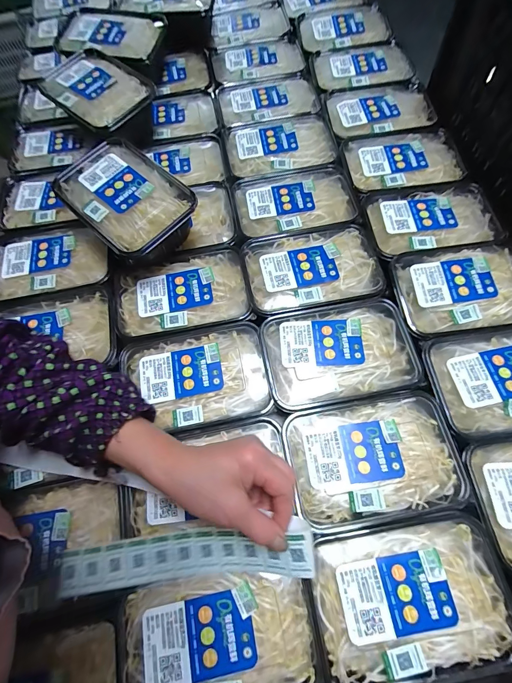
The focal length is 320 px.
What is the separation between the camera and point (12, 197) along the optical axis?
0.51 metres

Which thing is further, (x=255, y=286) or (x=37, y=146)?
(x=37, y=146)

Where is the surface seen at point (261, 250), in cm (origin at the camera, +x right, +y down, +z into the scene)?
(0.7, -12.8, 45.4)

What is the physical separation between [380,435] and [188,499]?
0.21 meters

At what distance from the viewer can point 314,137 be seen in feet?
1.77

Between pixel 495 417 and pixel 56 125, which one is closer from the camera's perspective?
pixel 495 417

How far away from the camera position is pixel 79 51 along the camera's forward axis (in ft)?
1.72

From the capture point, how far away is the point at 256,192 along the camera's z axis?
1.631ft

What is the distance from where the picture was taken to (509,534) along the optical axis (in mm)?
319

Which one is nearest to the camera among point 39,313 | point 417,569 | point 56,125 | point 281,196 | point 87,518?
point 417,569

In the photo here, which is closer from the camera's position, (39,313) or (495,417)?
(495,417)

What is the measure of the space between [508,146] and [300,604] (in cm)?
61.9

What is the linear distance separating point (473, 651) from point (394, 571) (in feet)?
0.28

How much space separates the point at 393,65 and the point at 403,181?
28.8cm

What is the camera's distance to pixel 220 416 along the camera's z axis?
1.252 ft

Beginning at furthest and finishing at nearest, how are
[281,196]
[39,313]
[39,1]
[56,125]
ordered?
[39,1] > [56,125] > [281,196] > [39,313]

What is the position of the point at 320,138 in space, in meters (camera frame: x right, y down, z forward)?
(0.108, -0.339, 0.540)

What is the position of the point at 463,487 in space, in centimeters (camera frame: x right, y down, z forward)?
(21.4, 15.1, 33.3)

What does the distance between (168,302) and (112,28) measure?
50.9 centimetres

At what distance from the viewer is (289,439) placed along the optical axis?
14.24 inches

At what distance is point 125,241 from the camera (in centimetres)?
40.2

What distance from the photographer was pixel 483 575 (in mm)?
308

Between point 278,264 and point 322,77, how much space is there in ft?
1.41
